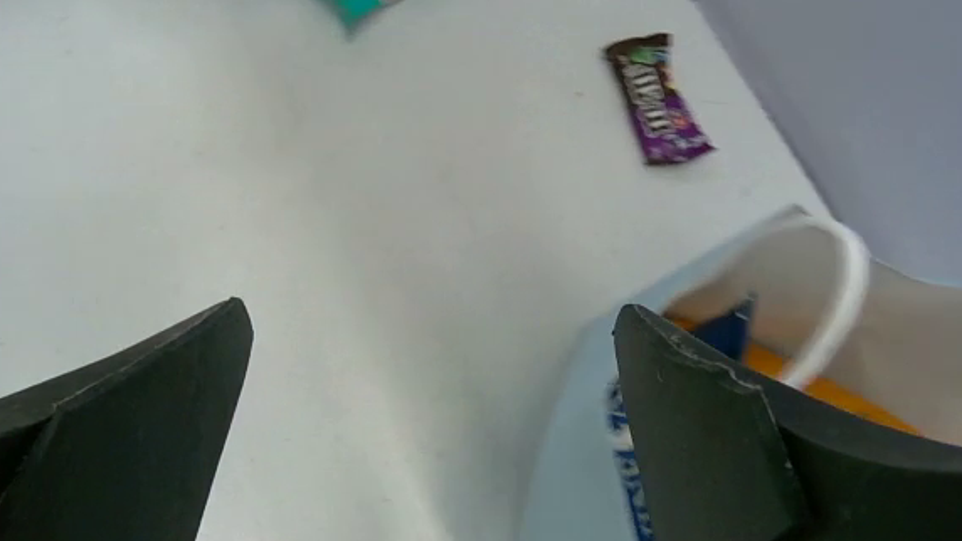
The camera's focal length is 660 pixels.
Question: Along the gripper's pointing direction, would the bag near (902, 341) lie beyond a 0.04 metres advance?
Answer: Yep

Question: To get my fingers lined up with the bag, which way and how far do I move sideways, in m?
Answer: Something like 0.232 metres right.

